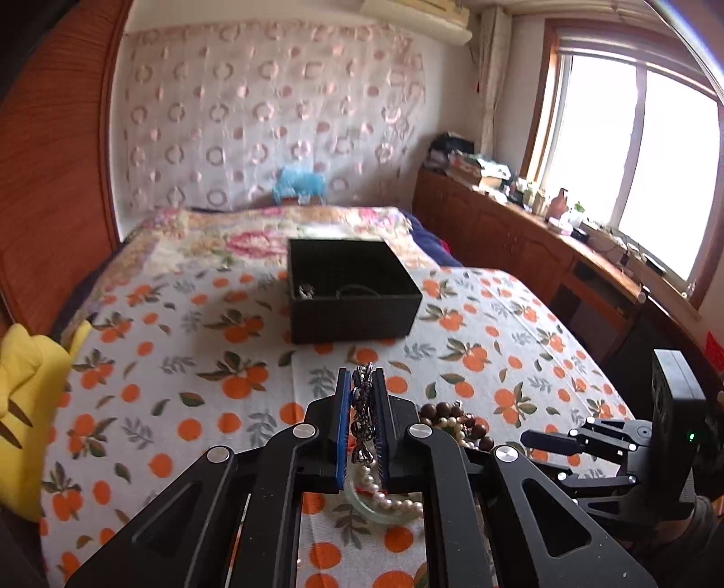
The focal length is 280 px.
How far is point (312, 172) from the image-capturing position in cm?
190.8

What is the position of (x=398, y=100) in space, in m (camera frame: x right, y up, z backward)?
(0.283, 1.581, -1.677)

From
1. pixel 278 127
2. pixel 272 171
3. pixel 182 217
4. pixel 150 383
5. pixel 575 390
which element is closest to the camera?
pixel 150 383

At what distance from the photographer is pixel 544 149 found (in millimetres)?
1449

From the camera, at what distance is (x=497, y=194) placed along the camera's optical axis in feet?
5.099

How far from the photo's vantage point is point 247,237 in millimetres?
1093

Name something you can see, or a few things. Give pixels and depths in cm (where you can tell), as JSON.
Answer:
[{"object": "silver hair comb", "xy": [362, 408], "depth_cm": 11.0}, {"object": "yellow cushion", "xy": [28, 398]}, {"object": "black open box", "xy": [347, 290]}]

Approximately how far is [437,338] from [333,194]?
1.972 m

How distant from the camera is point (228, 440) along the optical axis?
0.581 ft

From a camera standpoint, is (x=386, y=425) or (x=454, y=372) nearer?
(x=386, y=425)

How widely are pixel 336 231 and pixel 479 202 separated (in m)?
0.984

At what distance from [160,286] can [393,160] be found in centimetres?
209.7

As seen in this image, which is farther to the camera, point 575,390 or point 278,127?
point 278,127

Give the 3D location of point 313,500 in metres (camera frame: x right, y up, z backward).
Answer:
(-0.033, -0.132, -0.155)

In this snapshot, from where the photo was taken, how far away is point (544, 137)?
139.9cm

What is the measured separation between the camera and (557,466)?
0.143 metres

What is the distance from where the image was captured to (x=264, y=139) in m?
1.620

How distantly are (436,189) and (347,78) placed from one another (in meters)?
1.103
